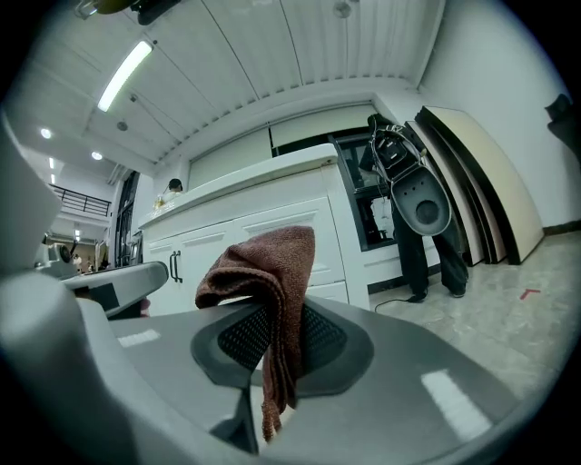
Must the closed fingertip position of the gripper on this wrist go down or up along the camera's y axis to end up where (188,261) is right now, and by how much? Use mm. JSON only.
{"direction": "down", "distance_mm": 74}

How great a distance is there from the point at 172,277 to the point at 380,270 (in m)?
1.526

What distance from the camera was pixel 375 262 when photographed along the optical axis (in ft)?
3.840

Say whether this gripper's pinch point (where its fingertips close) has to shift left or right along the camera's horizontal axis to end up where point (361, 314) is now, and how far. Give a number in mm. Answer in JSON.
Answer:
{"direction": "right", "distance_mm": 50}

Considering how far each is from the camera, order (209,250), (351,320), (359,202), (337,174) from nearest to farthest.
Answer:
(351,320), (337,174), (209,250), (359,202)

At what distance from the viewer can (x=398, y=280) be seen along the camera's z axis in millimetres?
1038

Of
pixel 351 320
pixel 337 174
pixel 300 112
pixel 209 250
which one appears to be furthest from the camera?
pixel 300 112

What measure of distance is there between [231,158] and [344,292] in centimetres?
247.3

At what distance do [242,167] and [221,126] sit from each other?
38.98 inches

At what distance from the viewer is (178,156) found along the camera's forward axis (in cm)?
228.3

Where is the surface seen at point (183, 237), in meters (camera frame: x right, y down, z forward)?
(-0.421, 0.039, 0.459)

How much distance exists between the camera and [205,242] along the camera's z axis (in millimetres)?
433

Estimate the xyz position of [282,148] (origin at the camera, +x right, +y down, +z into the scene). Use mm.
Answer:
(-116, -1179, 1870)

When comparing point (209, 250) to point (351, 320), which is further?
point (209, 250)

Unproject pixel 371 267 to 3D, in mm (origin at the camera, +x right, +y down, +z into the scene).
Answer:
(780, 384, 1176)

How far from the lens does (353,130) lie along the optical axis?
1.615 m

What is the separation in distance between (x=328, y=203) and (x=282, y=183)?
147 mm

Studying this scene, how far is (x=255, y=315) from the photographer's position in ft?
0.247

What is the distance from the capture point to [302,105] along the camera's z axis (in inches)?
67.57

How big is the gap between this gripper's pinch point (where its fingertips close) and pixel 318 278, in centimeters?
25.3

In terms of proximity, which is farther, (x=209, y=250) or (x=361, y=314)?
(x=209, y=250)

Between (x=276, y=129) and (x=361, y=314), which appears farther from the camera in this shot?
(x=276, y=129)

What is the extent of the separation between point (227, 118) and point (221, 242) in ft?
8.603

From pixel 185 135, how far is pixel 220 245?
3180 mm

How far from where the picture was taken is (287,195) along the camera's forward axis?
1.271ft

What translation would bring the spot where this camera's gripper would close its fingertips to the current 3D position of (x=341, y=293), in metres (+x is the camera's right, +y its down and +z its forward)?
(0.136, 0.114, 0.207)

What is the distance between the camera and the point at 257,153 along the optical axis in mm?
1928
